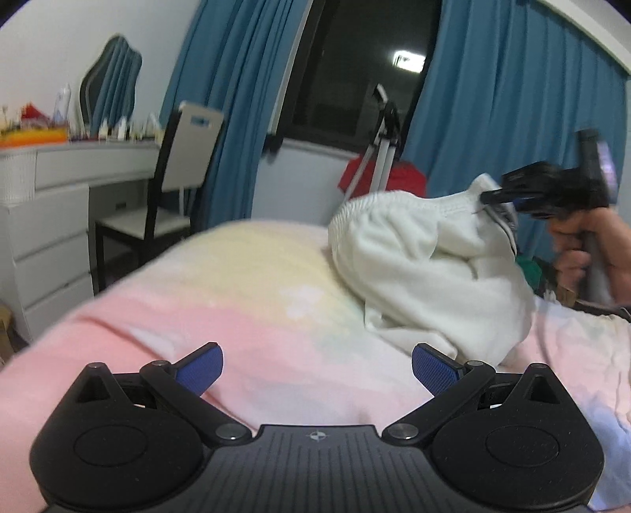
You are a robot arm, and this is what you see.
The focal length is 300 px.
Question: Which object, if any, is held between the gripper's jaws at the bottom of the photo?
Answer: Nothing, the jaws are empty

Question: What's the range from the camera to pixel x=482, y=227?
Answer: It's about 0.34 m away.

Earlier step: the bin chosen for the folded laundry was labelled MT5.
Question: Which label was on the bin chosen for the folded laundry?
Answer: MT5

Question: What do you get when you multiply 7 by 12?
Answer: Multiplying 7 by 12 gives 84.

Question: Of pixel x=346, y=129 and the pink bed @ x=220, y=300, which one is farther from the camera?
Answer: Pixel x=346, y=129 is further.

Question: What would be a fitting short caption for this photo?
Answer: Gripper over a pastel bed

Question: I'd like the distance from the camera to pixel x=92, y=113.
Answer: 1.01 m or so.

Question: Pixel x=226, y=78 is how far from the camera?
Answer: 1.53 m.

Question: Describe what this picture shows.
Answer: A black gripper reaches over a pastel bed with a white garment on it, while a hand holds another black device at the right, with blue curtains, a white dresser and a chair behind.

